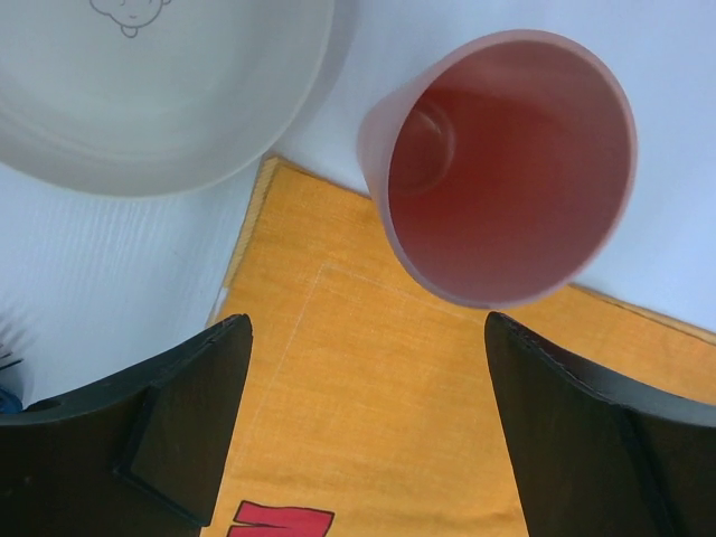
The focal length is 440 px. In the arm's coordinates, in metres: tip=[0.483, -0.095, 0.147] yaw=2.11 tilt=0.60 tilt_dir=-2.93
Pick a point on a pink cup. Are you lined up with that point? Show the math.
Pink cup: pixel (545, 198)
Going straight down, the gripper lands at: (325, 241)
Offset right in the image ~ 0.079 m
Offset up in the image ~ 0.037 m
Image right, in the arm's axes = (cos(yaw), sin(yaw)) = (cos(2.11), sin(2.11)) = (-0.513, 0.858)
Image up, in the arm's axes = (-sin(yaw), cos(yaw)) = (-0.858, -0.513)
Move = offset right * image right + offset up * image up = 0.079 * (-0.513, 0.858) + 0.037 * (-0.858, -0.513) = (-0.072, 0.049) m
Goal = tip + move = (0.483, -0.095) + (-0.072, 0.049) = (0.411, -0.046) m
Distance to move = sqrt((-0.072)**2 + 0.049**2) = 0.087 m
Lined up (within 0.02 m)? 0.087 >= 0.02, so no
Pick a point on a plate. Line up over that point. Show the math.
Plate: pixel (132, 97)
Going straight down, the gripper lands at: (325, 241)
Offset right in the image ~ -0.097 m
Offset up in the image ~ 0.081 m
Image right, in the arm's axes = (cos(yaw), sin(yaw)) = (cos(2.11), sin(2.11)) = (-0.513, 0.858)
Image up, in the arm's axes = (-sin(yaw), cos(yaw)) = (-0.858, -0.513)
Move = offset right * image right + offset up * image up = -0.097 * (-0.513, 0.858) + 0.081 * (-0.858, -0.513) = (-0.020, -0.125) m
Goal = tip + move = (0.483, -0.095) + (-0.020, -0.125) = (0.463, -0.220) m
Distance to move = sqrt((-0.020)**2 + (-0.125)**2) = 0.127 m
Lined up already (within 0.02 m)? 0.127 >= 0.02, so no
